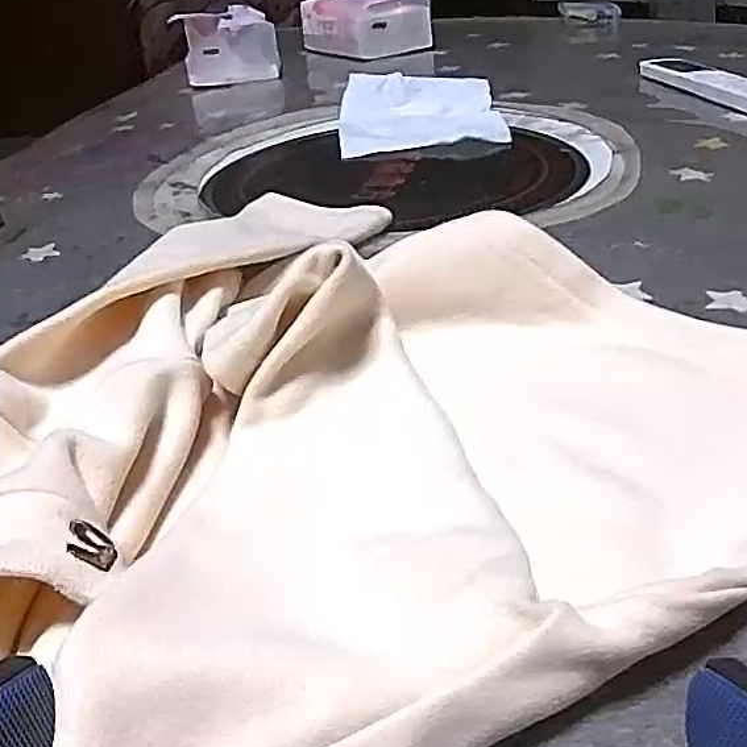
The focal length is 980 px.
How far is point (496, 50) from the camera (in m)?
0.909
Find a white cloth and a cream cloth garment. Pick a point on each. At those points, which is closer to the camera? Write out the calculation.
White cloth: pixel (386, 115), depth ≈ 68.7 cm
Cream cloth garment: pixel (402, 496), depth ≈ 27.2 cm
Comparison: 27.2 < 68.7
Closer: cream cloth garment
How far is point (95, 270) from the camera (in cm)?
49.2
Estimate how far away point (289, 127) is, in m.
0.718
